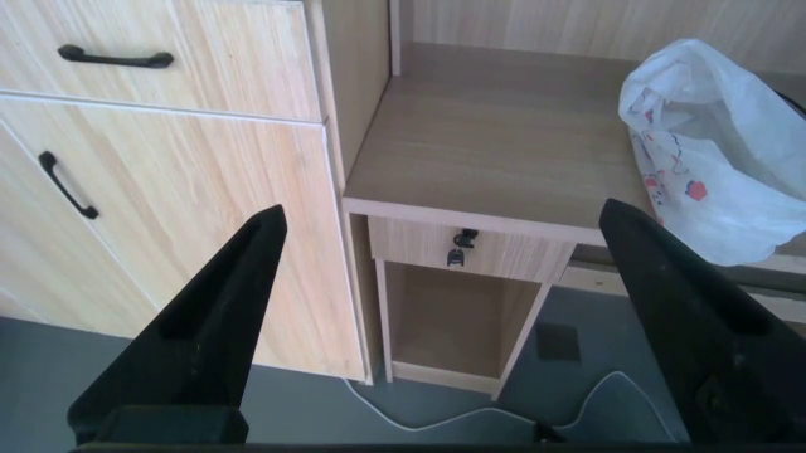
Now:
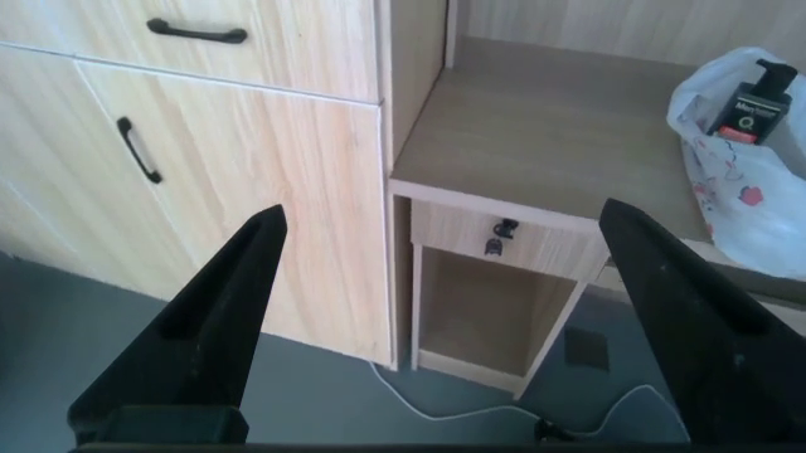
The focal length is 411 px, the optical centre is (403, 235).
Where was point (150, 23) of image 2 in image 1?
[62, 50]
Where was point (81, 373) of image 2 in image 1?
[28, 426]
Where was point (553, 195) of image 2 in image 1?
[510, 201]
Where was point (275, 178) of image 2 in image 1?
[221, 204]
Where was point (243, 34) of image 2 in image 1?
[169, 58]
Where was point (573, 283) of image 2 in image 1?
[538, 285]
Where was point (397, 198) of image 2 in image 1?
[352, 216]
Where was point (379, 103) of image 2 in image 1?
[323, 122]
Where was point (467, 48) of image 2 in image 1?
[414, 54]
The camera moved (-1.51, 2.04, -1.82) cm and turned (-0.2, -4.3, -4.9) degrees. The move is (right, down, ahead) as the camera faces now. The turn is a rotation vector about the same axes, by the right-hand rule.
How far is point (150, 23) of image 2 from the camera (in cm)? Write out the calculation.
In image 1: (62, 50)
Lens distortion: small
Corrected for the turn = (62, 50) rotated by (0.2, 4.3, 4.9) degrees = (126, 33)
Parallax in x = 126 - 150 = -24 px
Pixels from centre = 126 - 403 = -277 px
Depth = (focal length * move right - pixels from centre * move ahead) / parallax = (411 * (-1.51) - (-277) * (-1.82)) / (-24) = (-620.61 - 504.14) / (-24) = -1124.75 / (-24) = 46.9 cm
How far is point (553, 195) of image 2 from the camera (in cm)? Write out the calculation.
In image 1: (510, 201)
Lens distortion: small
Corrected for the turn = (510, 201) rotated by (0.2, 4.3, 4.9) degrees = (546, 210)
Parallax in y = 210 - 195 = 15 px
Pixels from centre = 210 - 235 = -25 px
Depth = (focal length * move down - pixels from centre * move ahead) / parallax = (411 * 2.04 - (-25) * (-1.82)) / 15 = (838.44 - 45.5) / 15 = 792.94 / 15 = 52.9 cm
